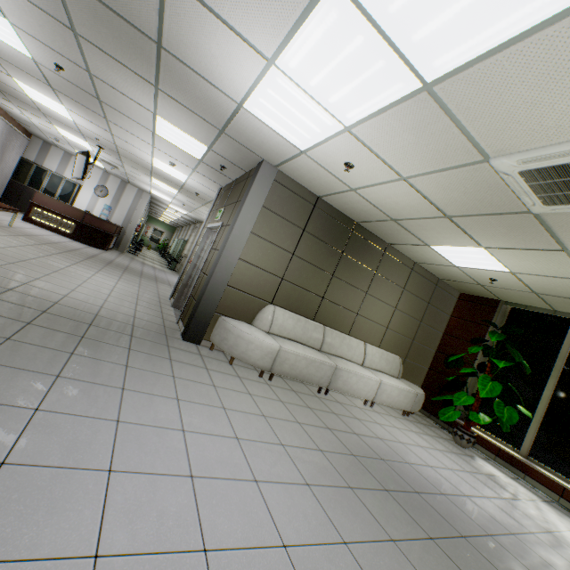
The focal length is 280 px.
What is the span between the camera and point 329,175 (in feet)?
14.3

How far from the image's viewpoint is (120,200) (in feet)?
46.5

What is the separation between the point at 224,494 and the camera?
1.87 meters

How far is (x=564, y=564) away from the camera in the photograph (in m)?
2.89

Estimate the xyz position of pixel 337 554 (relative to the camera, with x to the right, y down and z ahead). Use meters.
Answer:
(0.33, 1.69, 1.79)

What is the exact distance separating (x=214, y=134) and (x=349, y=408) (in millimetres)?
5154

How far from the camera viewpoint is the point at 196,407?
9.16 feet

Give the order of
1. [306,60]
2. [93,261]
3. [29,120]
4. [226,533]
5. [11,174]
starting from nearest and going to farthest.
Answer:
[226,533]
[306,60]
[93,261]
[29,120]
[11,174]

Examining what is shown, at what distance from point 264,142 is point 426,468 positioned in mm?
5054

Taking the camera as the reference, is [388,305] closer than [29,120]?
Yes

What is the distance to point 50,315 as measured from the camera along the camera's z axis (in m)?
3.41

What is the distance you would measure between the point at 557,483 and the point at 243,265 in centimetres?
662

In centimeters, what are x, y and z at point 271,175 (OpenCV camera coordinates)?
(-24, -186, 487)

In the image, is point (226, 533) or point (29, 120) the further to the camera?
point (29, 120)

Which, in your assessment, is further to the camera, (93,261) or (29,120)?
(29,120)

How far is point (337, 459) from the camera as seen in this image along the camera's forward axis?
300cm

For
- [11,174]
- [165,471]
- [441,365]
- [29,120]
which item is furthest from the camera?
[11,174]

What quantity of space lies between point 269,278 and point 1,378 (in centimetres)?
368

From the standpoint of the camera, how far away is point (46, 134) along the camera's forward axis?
1077 centimetres

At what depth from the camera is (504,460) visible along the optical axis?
5.62 metres

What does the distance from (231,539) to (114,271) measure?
27.2 feet

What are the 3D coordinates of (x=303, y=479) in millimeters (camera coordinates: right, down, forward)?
(153, 1635, 2395)

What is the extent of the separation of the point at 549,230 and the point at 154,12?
4789 millimetres
